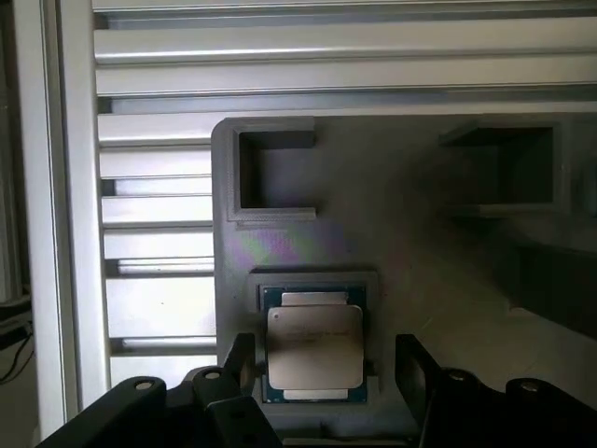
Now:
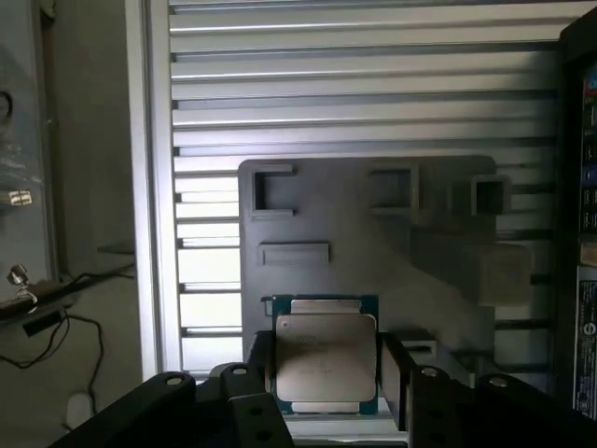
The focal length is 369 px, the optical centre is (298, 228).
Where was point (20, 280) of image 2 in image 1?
out of view
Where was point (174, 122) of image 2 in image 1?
[98, 53]
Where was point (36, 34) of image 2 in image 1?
out of view
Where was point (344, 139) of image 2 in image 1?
[402, 84]
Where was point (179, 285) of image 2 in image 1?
[111, 339]
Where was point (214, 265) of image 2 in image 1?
[170, 306]
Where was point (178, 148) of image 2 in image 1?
[107, 101]
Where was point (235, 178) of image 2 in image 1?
[208, 152]
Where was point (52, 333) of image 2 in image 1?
[17, 351]
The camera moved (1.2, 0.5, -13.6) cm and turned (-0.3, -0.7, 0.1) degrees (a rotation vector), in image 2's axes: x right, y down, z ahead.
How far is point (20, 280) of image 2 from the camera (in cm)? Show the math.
Same point in image 1: out of view, so can't triangulate
Depth by eye ≈ 41.0 cm
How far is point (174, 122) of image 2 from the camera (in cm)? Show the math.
Same point in image 1: (98, 53)
Lens distortion: small
With the camera's turn undone = (98, 53) rotated by (0.3, 0.7, -0.1) degrees = (103, 52)
Disparity in x = 103 - 174 = -71 px
Pixels from centre = 103 - 298 = -195 px
Depth = (focal length × move right - pixels from centre × move ahead) / disparity = (369 × 1.2 - (-195) × (-13.6)) / (-71) = (442.8 - 2652) / (-71) = -2209.2 / (-71) = 31.1 cm
